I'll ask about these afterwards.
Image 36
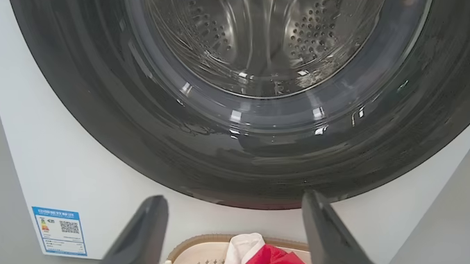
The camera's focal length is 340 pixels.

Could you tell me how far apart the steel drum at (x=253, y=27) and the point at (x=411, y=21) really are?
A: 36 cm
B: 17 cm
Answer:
B
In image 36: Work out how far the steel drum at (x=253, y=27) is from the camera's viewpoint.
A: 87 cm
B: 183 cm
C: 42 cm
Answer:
C
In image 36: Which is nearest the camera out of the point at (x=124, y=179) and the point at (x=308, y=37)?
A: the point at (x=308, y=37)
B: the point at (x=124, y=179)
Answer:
A
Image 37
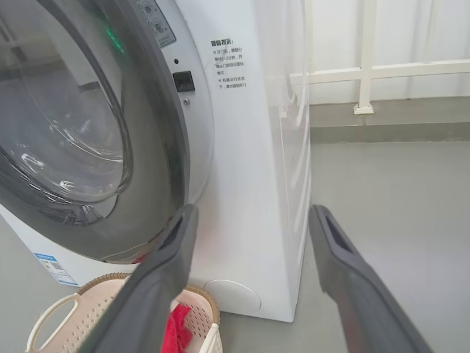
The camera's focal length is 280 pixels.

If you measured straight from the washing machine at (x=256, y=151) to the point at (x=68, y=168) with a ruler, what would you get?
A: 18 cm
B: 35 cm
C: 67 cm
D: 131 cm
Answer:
B
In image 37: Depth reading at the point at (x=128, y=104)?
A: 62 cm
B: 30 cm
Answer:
B
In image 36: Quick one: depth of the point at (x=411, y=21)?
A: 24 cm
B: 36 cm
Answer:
B
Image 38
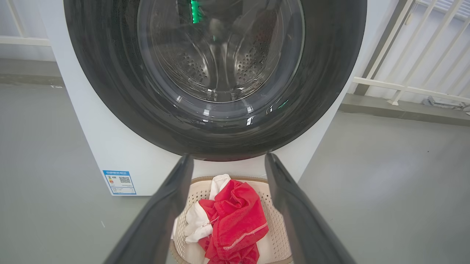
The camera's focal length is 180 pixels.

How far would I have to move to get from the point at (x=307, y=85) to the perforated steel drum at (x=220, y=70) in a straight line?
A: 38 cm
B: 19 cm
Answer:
B
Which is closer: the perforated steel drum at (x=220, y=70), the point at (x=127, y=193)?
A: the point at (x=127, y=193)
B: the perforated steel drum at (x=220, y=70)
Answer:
B
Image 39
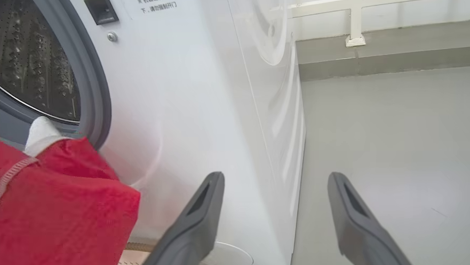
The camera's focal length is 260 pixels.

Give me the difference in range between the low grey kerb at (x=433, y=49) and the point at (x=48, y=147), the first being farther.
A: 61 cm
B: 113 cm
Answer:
A
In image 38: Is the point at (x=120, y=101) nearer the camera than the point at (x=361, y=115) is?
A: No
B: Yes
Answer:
B
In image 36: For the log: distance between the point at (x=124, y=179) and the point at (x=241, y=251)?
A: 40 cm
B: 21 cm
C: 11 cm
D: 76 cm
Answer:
B
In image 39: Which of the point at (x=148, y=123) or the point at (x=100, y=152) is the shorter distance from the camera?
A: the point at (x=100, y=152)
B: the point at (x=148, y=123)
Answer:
B
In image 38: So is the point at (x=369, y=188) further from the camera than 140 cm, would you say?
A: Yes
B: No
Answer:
B
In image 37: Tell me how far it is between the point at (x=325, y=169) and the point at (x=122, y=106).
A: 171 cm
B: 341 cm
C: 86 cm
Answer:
C
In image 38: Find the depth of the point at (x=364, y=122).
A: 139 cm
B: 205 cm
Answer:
A
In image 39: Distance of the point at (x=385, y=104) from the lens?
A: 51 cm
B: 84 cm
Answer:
B
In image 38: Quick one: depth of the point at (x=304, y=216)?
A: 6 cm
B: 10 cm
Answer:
A
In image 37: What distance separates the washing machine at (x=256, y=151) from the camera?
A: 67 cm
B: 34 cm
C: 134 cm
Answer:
B
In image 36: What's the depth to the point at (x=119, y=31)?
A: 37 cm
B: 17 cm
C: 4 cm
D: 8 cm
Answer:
A
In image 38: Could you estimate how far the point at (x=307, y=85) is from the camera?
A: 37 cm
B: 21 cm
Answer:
A
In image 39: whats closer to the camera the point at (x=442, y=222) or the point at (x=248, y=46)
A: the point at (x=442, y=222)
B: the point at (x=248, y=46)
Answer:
B
